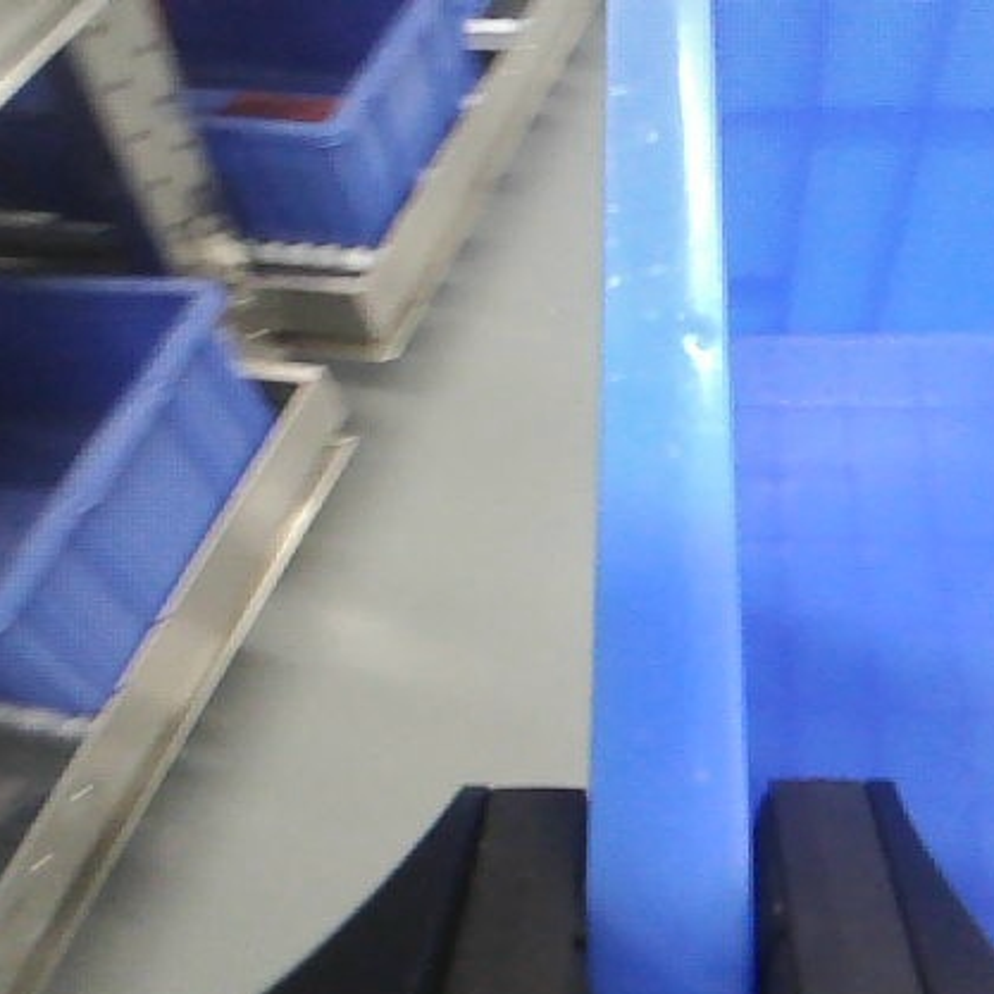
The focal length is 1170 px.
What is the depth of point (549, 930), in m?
0.091
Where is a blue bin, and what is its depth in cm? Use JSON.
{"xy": [108, 511], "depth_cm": 100.6}
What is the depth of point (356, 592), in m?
1.130
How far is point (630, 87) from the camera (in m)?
0.156
